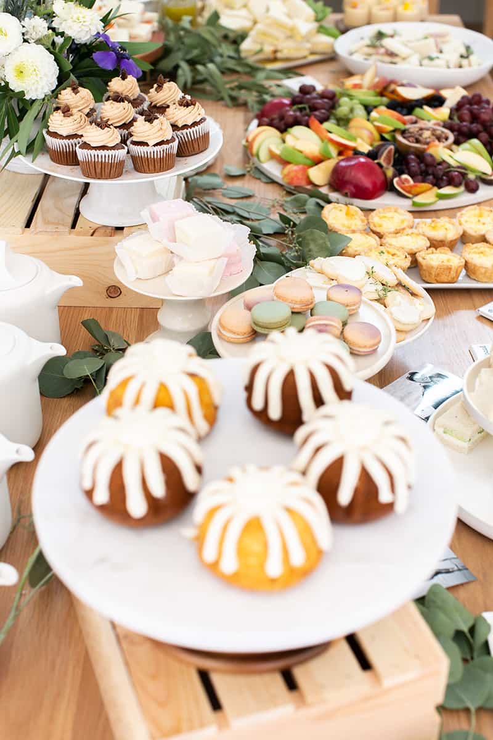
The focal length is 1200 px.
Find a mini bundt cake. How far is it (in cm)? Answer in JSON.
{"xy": [262, 526], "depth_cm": 87.4}
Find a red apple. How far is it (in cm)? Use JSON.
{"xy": [358, 177], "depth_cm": 162.1}
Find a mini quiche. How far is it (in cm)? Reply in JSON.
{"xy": [440, 232], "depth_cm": 150.8}
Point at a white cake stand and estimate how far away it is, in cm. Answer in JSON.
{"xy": [129, 184], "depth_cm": 143.5}
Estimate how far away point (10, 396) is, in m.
1.154
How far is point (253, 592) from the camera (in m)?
0.885
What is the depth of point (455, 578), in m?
1.109
